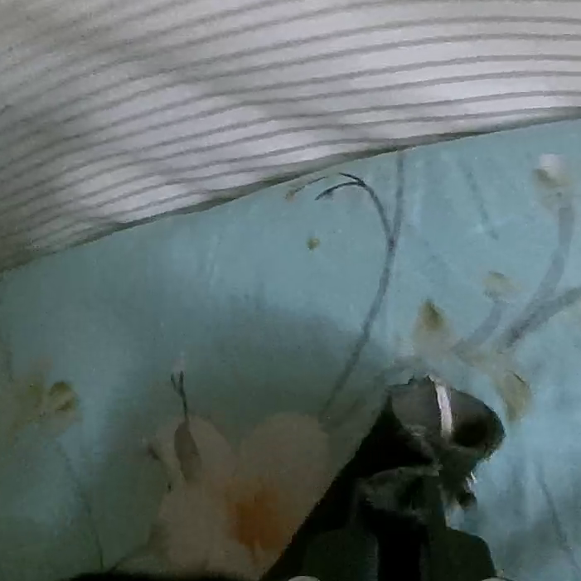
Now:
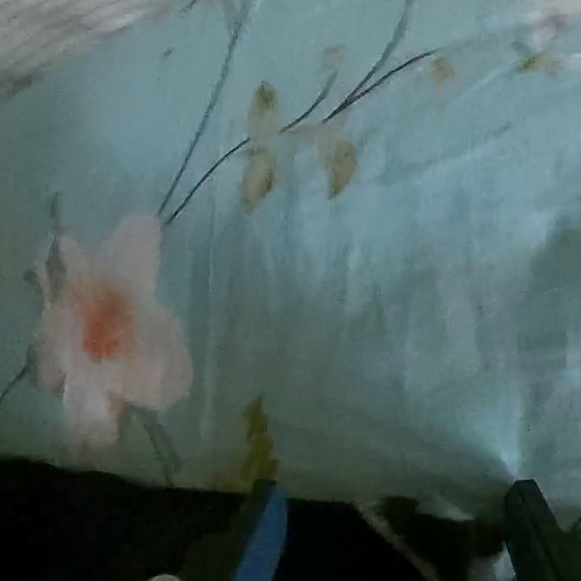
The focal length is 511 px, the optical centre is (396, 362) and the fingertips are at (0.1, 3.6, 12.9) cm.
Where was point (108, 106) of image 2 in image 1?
[238, 285]
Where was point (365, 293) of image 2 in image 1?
[541, 506]
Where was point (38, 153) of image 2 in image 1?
[149, 318]
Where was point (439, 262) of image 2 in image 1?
out of view
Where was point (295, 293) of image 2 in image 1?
[474, 505]
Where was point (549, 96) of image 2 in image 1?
out of view
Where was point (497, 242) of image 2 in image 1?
out of view
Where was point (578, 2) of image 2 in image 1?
out of view
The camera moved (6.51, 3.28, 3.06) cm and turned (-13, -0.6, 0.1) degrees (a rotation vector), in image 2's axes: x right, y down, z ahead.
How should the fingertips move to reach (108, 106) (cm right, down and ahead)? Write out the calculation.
Same point in image 1: (238, 285)
Lens distortion: too large to triangulate
Estimated depth ~ 19.5 cm
Right of the camera ~ -13.9 cm
Down from the camera ~ -12.4 cm
From the fingertips = (right, down, depth) - fingertips = (-13.9, -12.4, 19.5) - (0.1, 3.6, 12.9) = (-14.0, -16.0, 6.6) cm
Between the fingers? no
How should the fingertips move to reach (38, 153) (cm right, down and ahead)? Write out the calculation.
Same point in image 1: (149, 318)
Lens distortion: too large to triangulate
Estimated depth ~ 21.1 cm
Right of the camera ~ -19.6 cm
Down from the camera ~ -11.4 cm
From the fingertips = (right, down, depth) - fingertips = (-19.6, -11.4, 21.1) - (0.1, 3.6, 12.9) = (-19.7, -15.0, 8.2) cm
Between the fingers? no
